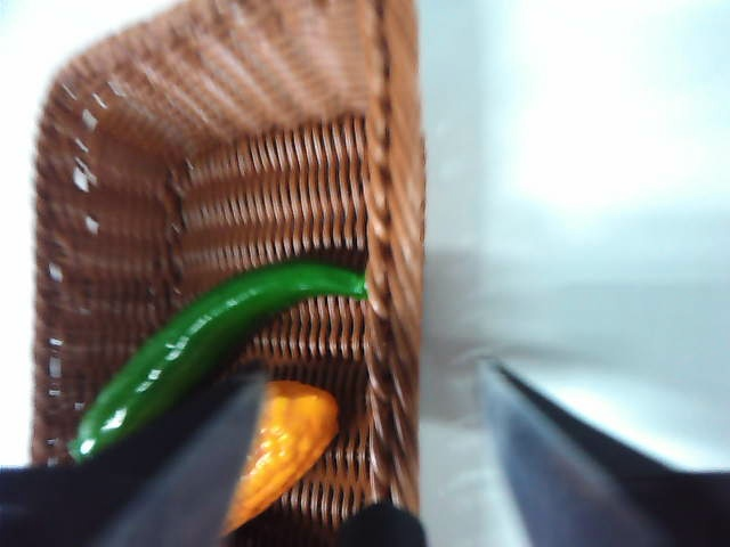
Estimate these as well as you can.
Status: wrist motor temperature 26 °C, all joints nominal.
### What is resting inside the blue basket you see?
The basket is brown, not blue; it holds a long green item and a bumpy orange one

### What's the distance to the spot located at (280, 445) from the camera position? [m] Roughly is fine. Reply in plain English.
Looks like 0.09 m.

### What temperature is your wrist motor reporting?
My wrist motor is reporting 26 °C.

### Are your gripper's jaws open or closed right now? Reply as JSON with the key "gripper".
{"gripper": "open"}

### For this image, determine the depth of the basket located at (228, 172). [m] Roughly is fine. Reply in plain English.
About 0.26 m from the camera.

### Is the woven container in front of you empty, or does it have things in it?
It has things in it

